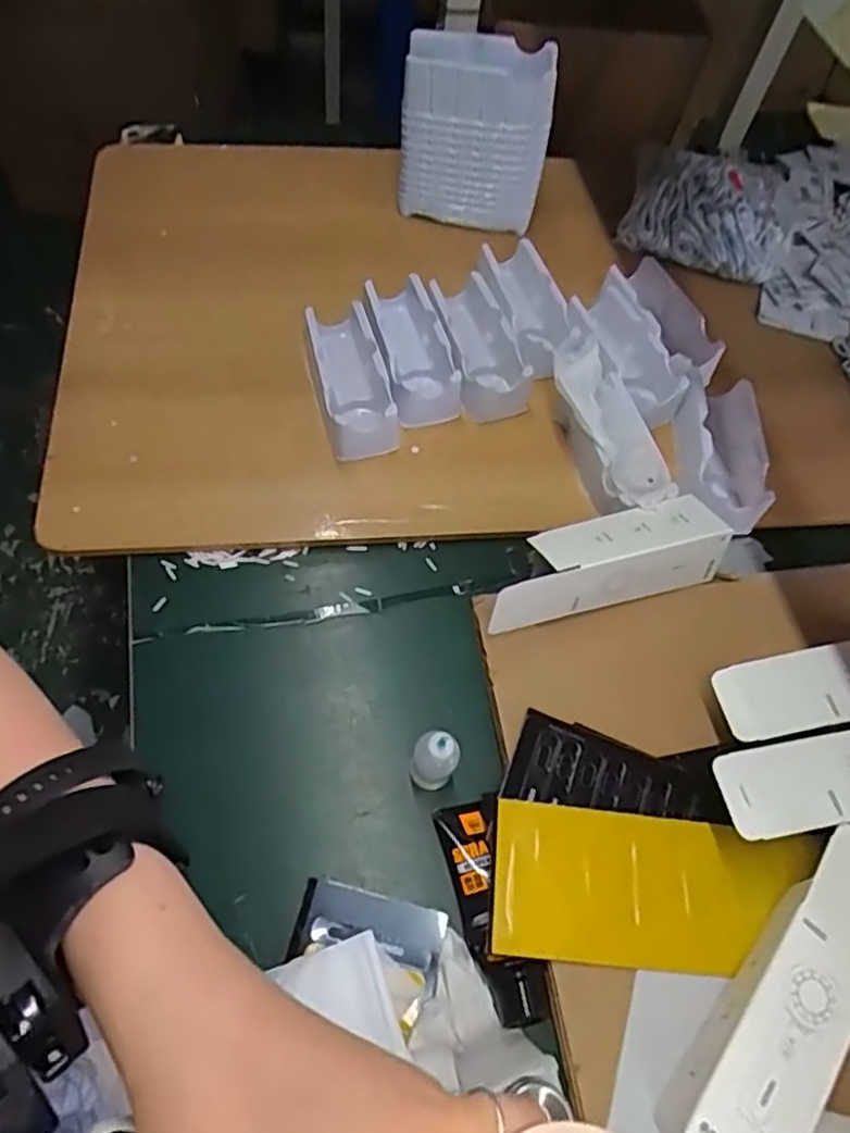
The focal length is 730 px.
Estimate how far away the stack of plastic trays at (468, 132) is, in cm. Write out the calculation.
Edges: (477, 33), (477, 229)
True span: about 24.0 cm
Apparent span = 229 - 33 = 196 px
Depth = focal length * true span / apparent span = 730 * 24.0 / 196 = 89.4 cm
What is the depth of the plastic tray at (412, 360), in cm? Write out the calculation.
Edges: (408, 276), (450, 421)
True span: about 16.3 cm
Apparent span = sqrt((450 - 408)^2 + (421 - 276)^2) = 151 px
Depth = focal length * true span / apparent span = 730 * 16.3 / 151 = 78.8 cm
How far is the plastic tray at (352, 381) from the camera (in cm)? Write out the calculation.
Edges: (310, 307), (352, 461)
True span: about 16.6 cm
Apparent span = sqrt((352 - 310)^2 + (461 - 307)^2) = 160 px
Depth = focal length * true span / apparent span = 730 * 16.6 / 160 = 75.7 cm
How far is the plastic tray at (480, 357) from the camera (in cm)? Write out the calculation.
Edges: (473, 271), (514, 416)
True span: about 16.6 cm
Apparent span = sqrt((514 - 473)^2 + (416 - 271)^2) = 151 px
Depth = focal length * true span / apparent span = 730 * 16.6 / 151 = 80.3 cm
